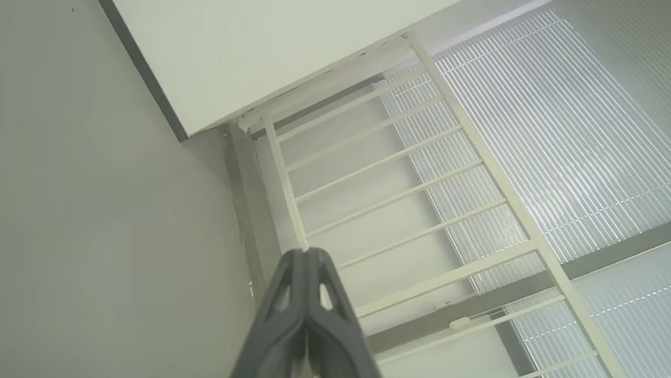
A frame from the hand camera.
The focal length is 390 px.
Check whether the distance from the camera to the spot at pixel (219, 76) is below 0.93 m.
no
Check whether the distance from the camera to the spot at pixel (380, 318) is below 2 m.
yes
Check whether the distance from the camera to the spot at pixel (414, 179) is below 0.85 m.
no
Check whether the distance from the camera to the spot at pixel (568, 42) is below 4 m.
yes
